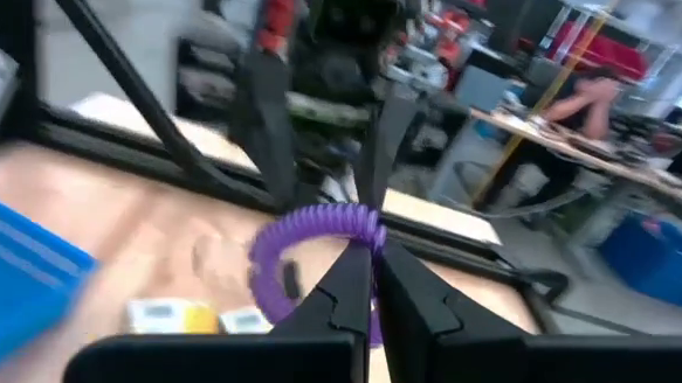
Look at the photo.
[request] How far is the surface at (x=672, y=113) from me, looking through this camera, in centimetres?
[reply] The surface at (x=672, y=113) sits about 435.3 cm away.
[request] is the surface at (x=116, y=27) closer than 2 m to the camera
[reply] No
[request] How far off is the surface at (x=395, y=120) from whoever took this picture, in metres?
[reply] Around 0.221 m.
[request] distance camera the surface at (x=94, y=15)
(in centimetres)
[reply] 40.1 cm from the camera.
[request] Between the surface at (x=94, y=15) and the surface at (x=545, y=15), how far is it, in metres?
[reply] Roughly 4.951 m.
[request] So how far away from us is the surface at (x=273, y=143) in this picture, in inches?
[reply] Looks like 7.5 in.
